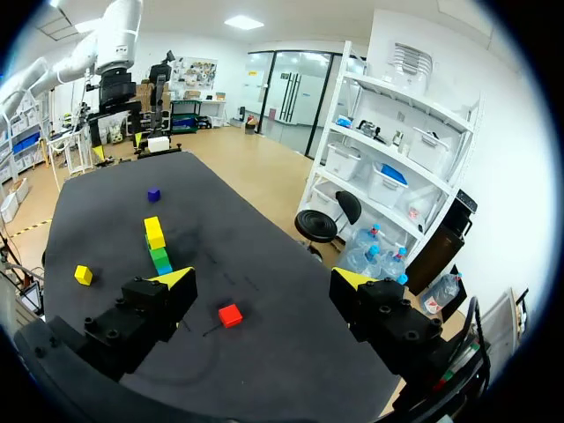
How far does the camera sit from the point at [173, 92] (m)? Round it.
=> 3.32 m
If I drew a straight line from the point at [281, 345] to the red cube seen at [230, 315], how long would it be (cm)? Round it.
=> 11 cm
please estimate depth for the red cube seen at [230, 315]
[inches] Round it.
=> 11 in
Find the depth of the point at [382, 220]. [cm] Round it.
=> 142 cm
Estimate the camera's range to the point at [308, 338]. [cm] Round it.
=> 28 cm
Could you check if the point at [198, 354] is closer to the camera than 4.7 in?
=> no
